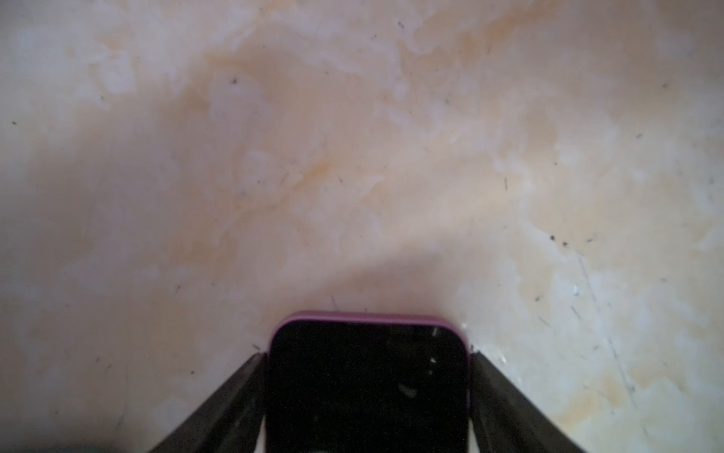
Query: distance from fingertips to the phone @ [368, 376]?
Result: 0.1 inches
